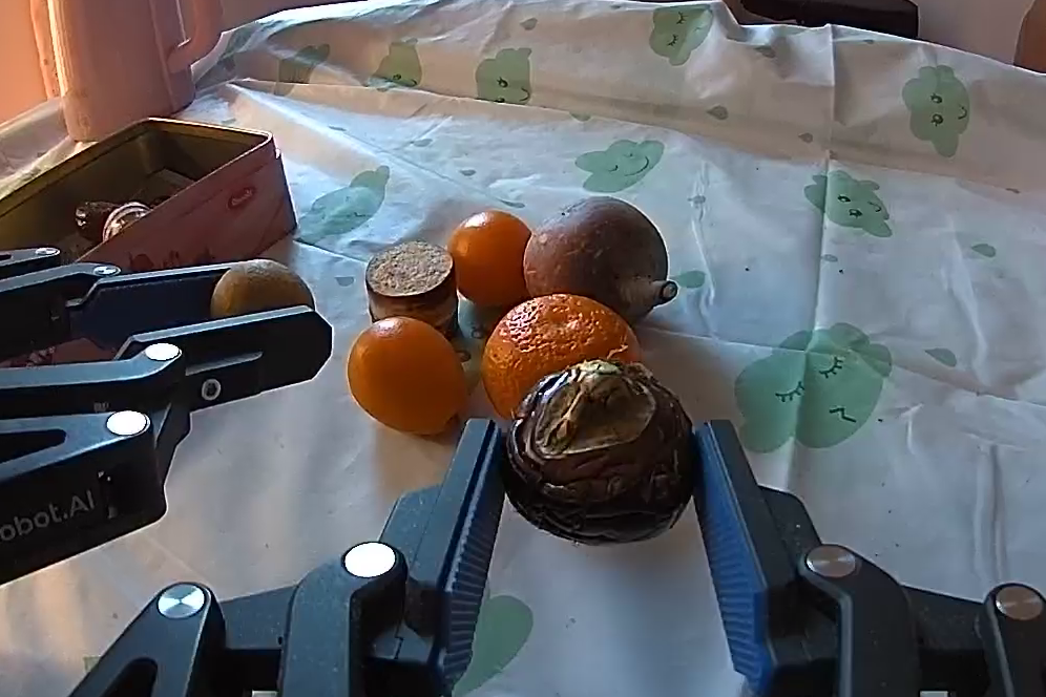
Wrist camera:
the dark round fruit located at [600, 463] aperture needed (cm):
3.4
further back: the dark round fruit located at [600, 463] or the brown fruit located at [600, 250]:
brown fruit
